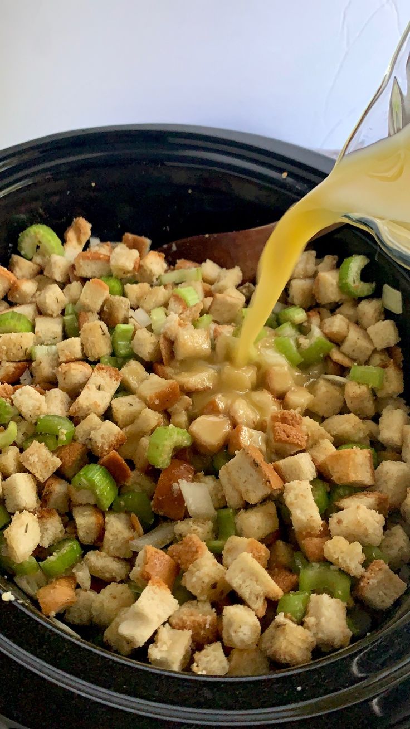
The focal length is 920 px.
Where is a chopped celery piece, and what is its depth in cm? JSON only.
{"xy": [325, 580], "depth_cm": 40.5}
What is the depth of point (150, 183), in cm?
53.7
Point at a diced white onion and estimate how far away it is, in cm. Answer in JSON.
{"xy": [154, 538], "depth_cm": 43.4}
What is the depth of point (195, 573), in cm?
40.1
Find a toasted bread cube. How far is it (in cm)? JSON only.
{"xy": [148, 613], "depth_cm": 38.2}
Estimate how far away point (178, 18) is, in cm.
51.7
